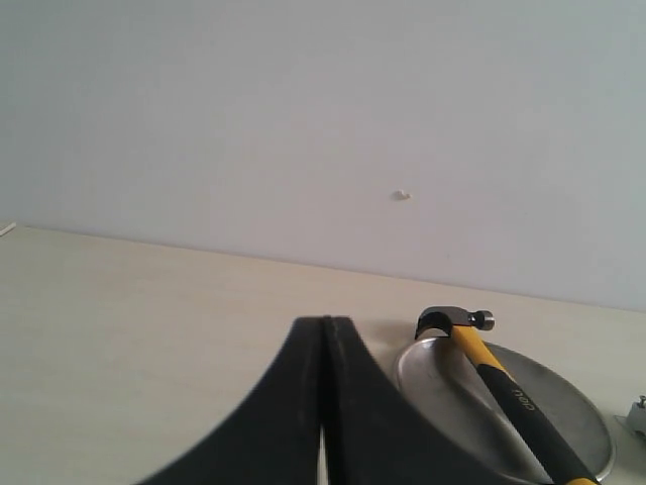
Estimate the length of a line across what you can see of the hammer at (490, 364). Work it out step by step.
True span: about 20.3 cm
Edges: (434, 306), (575, 452)
Apparent span = sqrt((575 - 434)^2 + (452 - 306)^2) = 203 px
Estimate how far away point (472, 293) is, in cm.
71.5
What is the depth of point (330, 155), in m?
0.649
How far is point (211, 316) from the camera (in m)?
0.547
